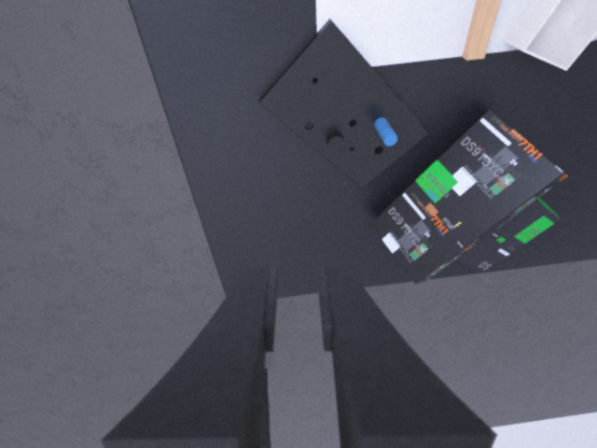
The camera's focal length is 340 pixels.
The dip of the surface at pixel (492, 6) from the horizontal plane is 0°.
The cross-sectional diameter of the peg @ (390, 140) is 1 cm.
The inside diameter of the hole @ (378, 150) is 1 cm.
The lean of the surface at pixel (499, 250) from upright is 90°.
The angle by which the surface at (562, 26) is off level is 1°.
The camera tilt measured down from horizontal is 47°.
